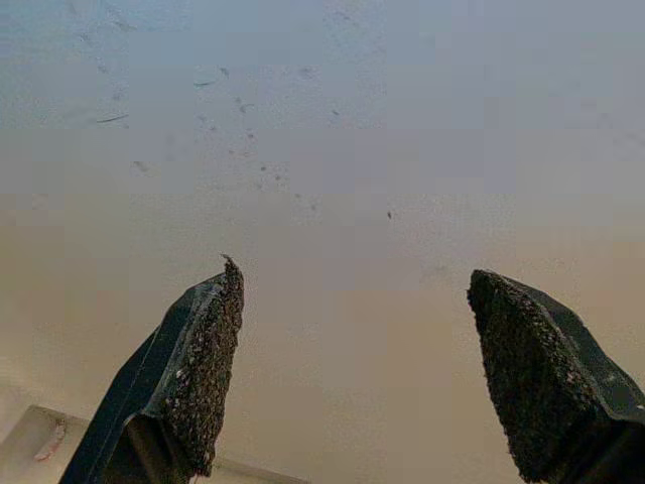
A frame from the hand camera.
Q1. please estimate depth for the spot at column 178, row 441
A1. 7 cm.

Q2. Range to the spot at column 573, row 368?
A2. 7 cm.

Q3. What is the depth value of the spot at column 234, row 298?
A3. 11 cm.

Q4. What is the distance between the camera and the spot at column 501, row 358?
A4. 10 cm.

Q5. Report the depth value at the spot at column 542, row 384.
A5. 8 cm.

